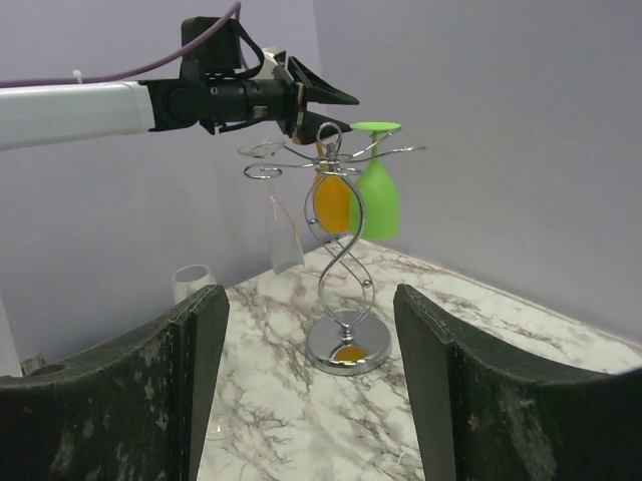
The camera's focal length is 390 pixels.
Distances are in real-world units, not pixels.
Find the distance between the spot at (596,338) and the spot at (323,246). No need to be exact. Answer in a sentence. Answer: My estimate is 24 inches.
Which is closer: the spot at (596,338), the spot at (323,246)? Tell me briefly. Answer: The spot at (596,338), I think.
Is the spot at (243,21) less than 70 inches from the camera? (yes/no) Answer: yes
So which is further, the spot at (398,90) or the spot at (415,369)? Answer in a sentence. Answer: It's the spot at (398,90).
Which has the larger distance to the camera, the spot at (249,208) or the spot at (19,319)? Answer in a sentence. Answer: I'd go with the spot at (249,208).
